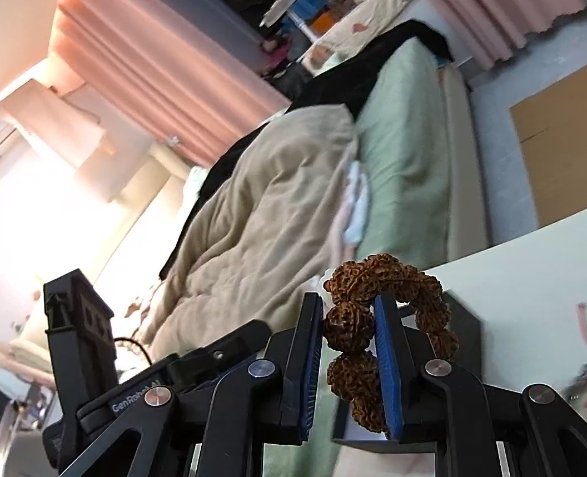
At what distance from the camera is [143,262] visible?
2083 millimetres

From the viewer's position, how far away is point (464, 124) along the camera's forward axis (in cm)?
96.1

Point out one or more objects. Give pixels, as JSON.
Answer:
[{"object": "knobbly brown bead bracelet", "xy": [348, 327]}]

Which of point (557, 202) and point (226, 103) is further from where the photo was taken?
point (226, 103)

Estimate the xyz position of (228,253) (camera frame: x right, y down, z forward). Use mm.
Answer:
(-163, 39, 848)

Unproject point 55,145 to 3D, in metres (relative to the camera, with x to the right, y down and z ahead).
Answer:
(-1.669, -0.588, 1.880)

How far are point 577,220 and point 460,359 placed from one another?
15.9cm

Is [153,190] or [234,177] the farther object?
[153,190]

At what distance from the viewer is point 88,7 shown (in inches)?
61.86

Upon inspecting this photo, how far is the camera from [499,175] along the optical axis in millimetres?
936

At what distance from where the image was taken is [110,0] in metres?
1.527

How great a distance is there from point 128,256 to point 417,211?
1.978 metres

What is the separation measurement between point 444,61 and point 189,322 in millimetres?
1293

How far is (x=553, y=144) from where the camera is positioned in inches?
30.80

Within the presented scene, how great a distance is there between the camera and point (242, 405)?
0.233ft

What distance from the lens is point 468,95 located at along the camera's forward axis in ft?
4.406

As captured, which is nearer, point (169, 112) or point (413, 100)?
point (413, 100)

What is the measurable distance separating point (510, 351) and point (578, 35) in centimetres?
148.8
